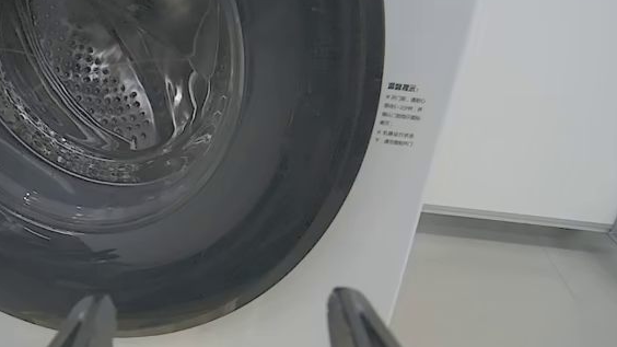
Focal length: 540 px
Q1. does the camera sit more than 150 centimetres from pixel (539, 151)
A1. no

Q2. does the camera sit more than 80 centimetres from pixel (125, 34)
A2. no

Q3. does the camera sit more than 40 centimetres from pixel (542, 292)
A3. yes

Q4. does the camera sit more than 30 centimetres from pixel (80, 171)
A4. yes

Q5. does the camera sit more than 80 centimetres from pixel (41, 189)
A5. no

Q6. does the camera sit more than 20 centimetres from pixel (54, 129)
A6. yes

